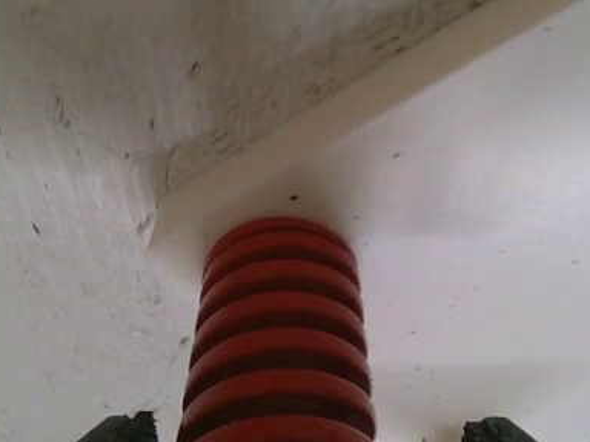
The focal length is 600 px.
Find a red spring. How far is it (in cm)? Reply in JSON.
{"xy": [278, 424], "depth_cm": 7.7}
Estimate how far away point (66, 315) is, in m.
0.143
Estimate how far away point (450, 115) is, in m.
0.096
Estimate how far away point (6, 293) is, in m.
0.137
